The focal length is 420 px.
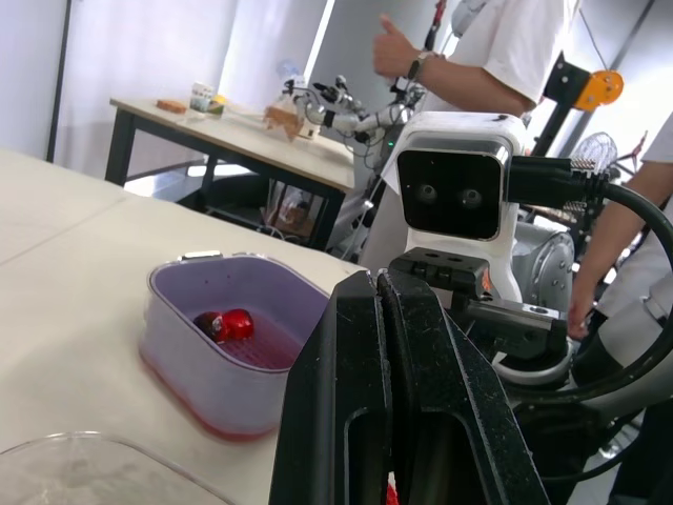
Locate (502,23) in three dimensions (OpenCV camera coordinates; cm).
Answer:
(33.7, -46.9, 83.8)

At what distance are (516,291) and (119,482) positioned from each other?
9.63 inches

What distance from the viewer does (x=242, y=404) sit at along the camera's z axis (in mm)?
281

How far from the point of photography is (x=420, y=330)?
0.220ft

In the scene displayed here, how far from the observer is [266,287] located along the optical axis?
418 mm

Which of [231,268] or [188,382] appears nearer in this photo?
[188,382]

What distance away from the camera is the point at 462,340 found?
0.224 feet

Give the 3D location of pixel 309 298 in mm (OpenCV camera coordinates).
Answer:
(-28, 45, 404)

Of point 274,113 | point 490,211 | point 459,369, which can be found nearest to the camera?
point 459,369

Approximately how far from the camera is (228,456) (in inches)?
11.21

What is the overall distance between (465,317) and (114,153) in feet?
3.946

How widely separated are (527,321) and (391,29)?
2.909ft

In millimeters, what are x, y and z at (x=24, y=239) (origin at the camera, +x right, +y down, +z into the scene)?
(-333, -14, 433)

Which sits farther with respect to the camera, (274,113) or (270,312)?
(274,113)

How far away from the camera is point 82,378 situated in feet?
0.980

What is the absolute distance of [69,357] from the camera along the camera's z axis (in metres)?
0.311

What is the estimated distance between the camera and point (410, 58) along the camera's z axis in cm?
87.0

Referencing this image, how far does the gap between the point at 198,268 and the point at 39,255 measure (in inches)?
7.34

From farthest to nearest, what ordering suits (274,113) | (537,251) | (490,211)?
(274,113)
(537,251)
(490,211)

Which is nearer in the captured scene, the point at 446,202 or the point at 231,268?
the point at 446,202

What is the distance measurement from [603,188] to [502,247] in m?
0.049

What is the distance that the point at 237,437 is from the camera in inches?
11.63

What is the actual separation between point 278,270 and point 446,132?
281 mm
